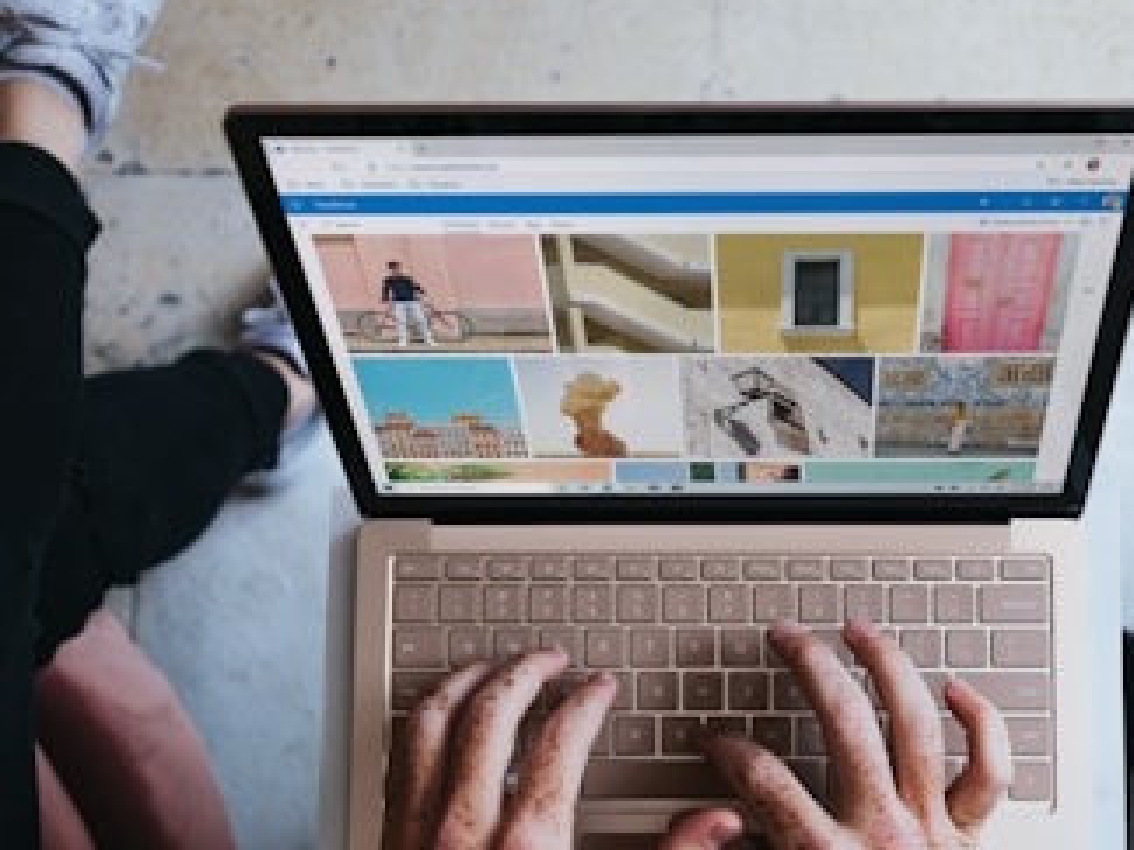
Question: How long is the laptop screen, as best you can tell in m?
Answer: The real-world length of the laptop screen comes to approximately 0.302 m.

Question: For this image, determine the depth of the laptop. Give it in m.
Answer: The laptop has a depth from the camera of 0.925 m.

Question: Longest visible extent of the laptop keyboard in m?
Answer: The estimated length of the laptop keyboard is 0.265 m.

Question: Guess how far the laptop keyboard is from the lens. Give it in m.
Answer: Looking through the camera, the laptop keyboard is about 0.942 m away.

